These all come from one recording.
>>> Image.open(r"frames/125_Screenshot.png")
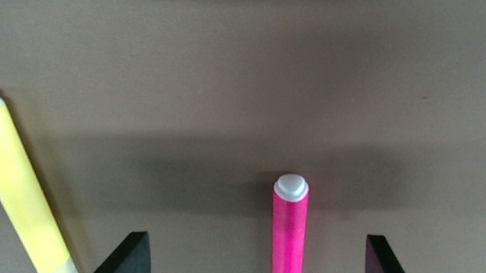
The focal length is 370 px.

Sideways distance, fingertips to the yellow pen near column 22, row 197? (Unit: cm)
10.7 left
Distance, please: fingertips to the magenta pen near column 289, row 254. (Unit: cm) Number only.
2.3
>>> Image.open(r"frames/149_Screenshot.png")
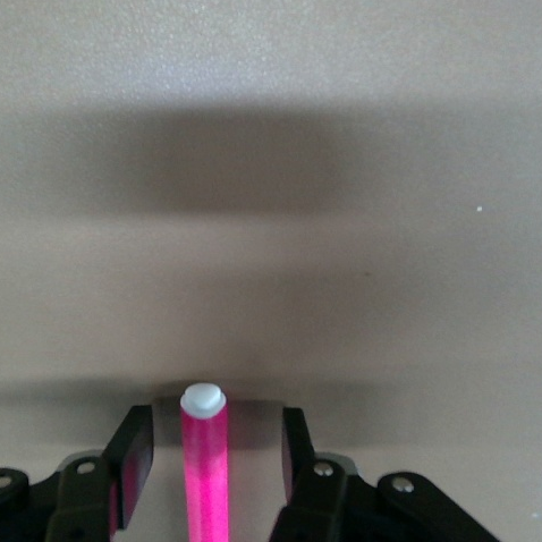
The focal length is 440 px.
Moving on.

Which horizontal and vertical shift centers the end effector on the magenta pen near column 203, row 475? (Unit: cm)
0.5 left and 0.8 down
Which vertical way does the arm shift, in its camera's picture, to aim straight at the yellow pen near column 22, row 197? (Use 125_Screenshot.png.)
up
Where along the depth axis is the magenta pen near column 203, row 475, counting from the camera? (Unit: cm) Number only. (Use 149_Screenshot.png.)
14.9
